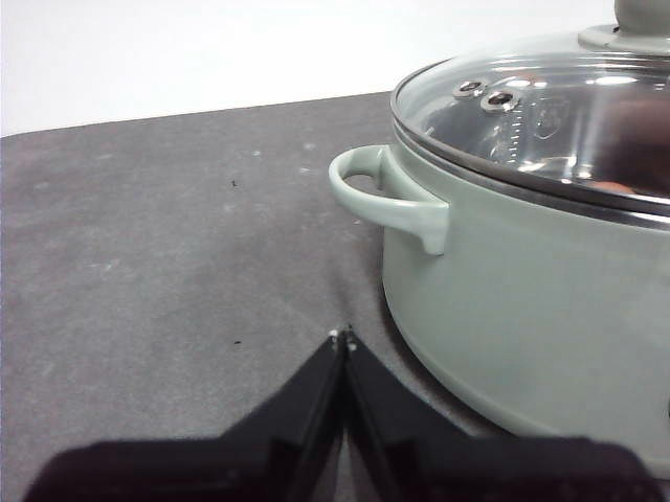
Question: The spot at 452,173 — depth? Answer in a sentence.
Answer: The spot at 452,173 appears at a camera distance of 7.4 inches.

Question: is the spot at 126,213 behind the spot at 64,316 depth-wise
Answer: Yes

Question: I want to know how far the spot at 177,401 is from the camera. Answer in a sentence.
Answer: Seen from the camera, the spot at 177,401 lies at a depth of 10.6 inches.

Question: I need to know: is the spot at 3,230 over 10 inches from the camera?
Answer: Yes

Question: Relative to the camera, is the spot at 221,78 nearer than the spot at 246,433?
Answer: No

Question: Q: distance between the spot at 246,433 and the spot at 452,173? Answer in a sentence.
Answer: The direct distance between the spot at 246,433 and the spot at 452,173 works out to 5.4 inches.

Question: How far apart, point to point, are the spot at 64,316 and the spot at 126,213? Answer in a sentence.
Answer: From the spot at 64,316 to the spot at 126,213 it is 6.0 inches.

